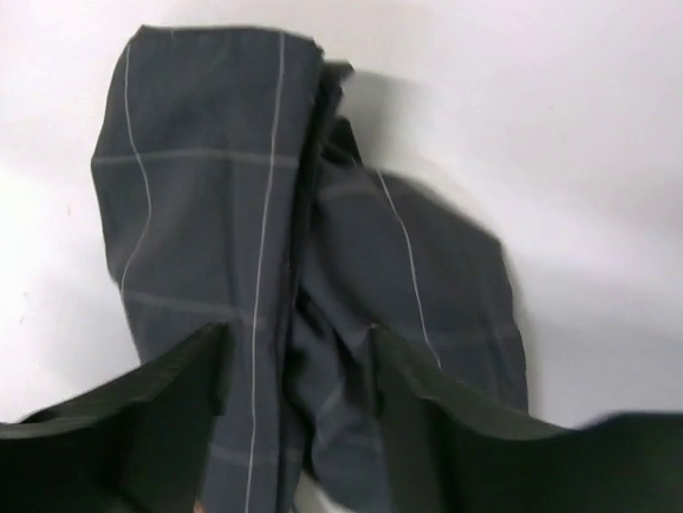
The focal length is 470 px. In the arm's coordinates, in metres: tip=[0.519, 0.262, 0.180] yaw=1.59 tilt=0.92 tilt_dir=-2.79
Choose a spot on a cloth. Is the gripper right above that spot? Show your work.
Cloth: at (222, 206)
Where the gripper would land: (390, 303)
Offset right in the image ≈ -0.084 m
Offset up in the image ≈ 0.054 m
Image right, in the arm's axes = (cos(yaw), sin(yaw)) = (cos(1.59), sin(1.59)) = (-0.019, 1.000)
Image up, in the arm's axes = (-sin(yaw), cos(yaw)) = (-1.000, -0.019)
Move = offset right * image right + offset up * image up = -0.084 * (-0.019, 1.000) + 0.054 * (-1.000, -0.019) = (-0.052, -0.085) m
Goal = tip + move = (0.519, 0.262) + (-0.052, -0.085) = (0.467, 0.177) m
Distance to move = sqrt((-0.052)^2 + (-0.085)^2) = 0.100 m
Lined up (within 0.02 m)? 0.100 >= 0.02, so no
